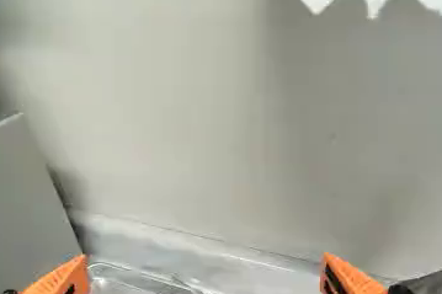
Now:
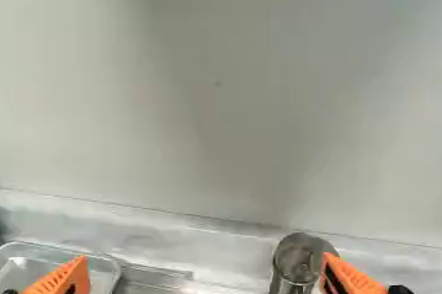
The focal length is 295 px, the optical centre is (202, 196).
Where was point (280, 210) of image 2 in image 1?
[370, 257]
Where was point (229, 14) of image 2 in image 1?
[359, 81]
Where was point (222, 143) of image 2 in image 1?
[326, 190]
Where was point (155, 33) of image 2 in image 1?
[285, 93]
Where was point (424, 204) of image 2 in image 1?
out of view
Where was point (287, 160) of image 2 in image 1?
[390, 210]
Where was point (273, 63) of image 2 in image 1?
[394, 123]
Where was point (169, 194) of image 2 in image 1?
[259, 233]
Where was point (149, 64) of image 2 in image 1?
[272, 117]
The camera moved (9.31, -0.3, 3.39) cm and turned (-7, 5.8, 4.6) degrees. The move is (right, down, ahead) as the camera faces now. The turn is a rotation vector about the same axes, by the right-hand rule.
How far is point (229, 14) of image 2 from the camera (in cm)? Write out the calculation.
Match in image 1: (359, 81)
Lens distortion: small
Without the rotation = (359, 81) rotated by (7, -5.8, -4.6) degrees = (319, 32)
Parallax in x = 319 - 229 = 90 px
Pixels from centre = 319 - 202 = 117 px
Depth = (focal length * move right - pixels from centre * move ahead) / parallax = (295 * 9.31 - 117 * 3.39) / 90 = (2746.45 - 396.63) / 90 = 2349.82 / 90 = 26.1 cm
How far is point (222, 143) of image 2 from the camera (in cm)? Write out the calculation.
Match in image 1: (326, 190)
Lens distortion: small
Without the rotation = (326, 190) rotated by (7, -5.8, -4.6) degrees = (291, 146)
Parallax in x = 291 - 222 = 69 px
Pixels from centre = 291 - 202 = 89 px
Depth = (focal length * move right - pixels from centre * move ahead) / parallax = (295 * 9.31 - 89 * 3.39) / 69 = (2746.45 - 301.71) / 69 = 2444.74 / 69 = 35.4 cm
